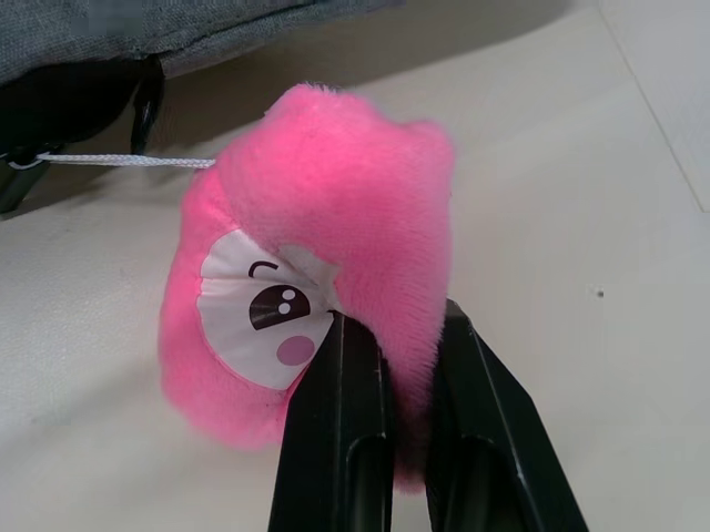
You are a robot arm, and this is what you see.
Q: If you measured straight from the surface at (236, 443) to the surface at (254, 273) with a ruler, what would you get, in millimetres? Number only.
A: 49
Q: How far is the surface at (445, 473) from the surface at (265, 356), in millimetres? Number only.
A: 57
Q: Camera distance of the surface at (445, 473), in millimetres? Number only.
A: 63
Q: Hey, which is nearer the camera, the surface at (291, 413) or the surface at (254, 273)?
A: surface at (291, 413)
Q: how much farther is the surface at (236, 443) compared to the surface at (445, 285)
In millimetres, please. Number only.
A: 44
